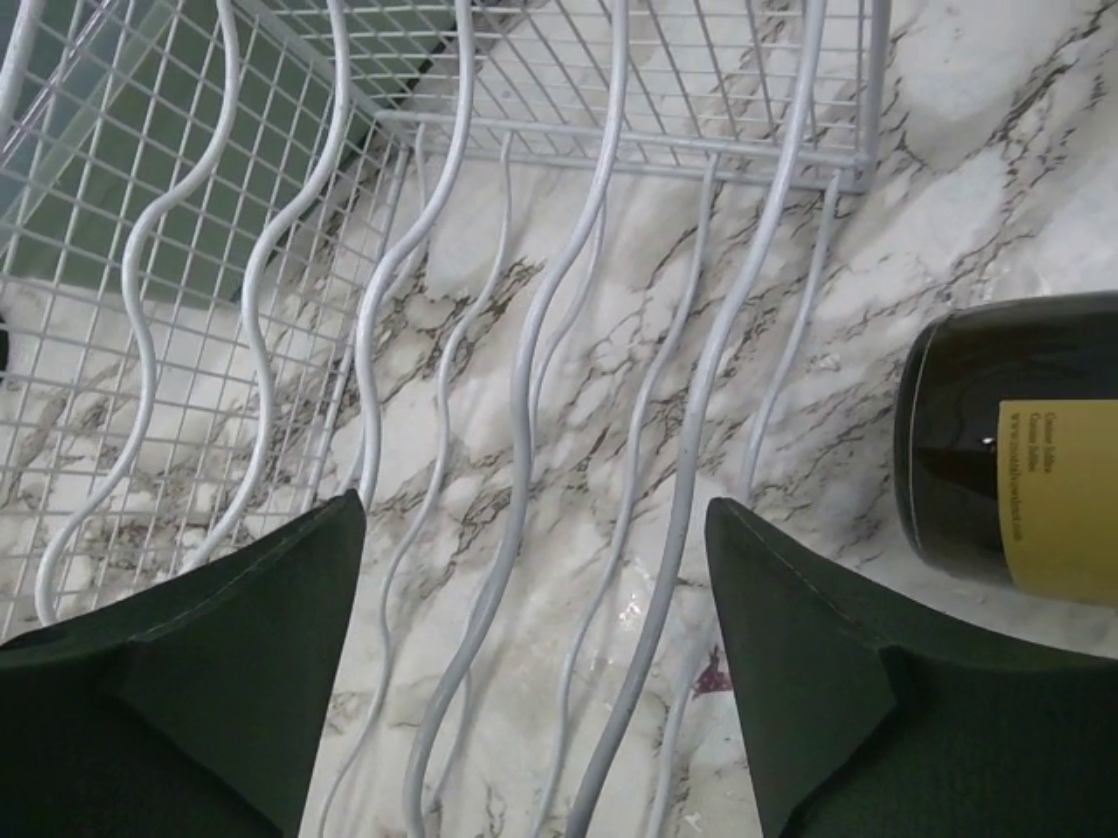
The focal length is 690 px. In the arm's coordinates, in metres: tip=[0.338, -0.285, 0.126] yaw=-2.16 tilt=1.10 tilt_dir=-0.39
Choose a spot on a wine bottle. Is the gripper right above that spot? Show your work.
Wine bottle: pixel (1007, 397)
Spot straight below the gripper: (656, 529)
Offset right in the image ≈ 0.098 m
Offset up in the image ≈ 0.023 m
Image right, in the arm's axes = (cos(yaw), sin(yaw)) = (cos(-2.16), sin(-2.16)) = (-0.556, -0.831)
Image up, in the arm's axes = (-sin(yaw), cos(yaw)) = (0.831, -0.556)
Move = offset right × image right + offset up × image up = 0.098 × (-0.556, -0.831) + 0.023 × (0.831, -0.556) = (-0.035, -0.094) m
New position = tip + move = (0.338, -0.285) + (-0.035, -0.094) = (0.303, -0.379) m
Distance to move = √((-0.035)² + (-0.094)²) = 0.100 m
Lined up (within 0.02 m)? 0.100 ≥ 0.02, so no
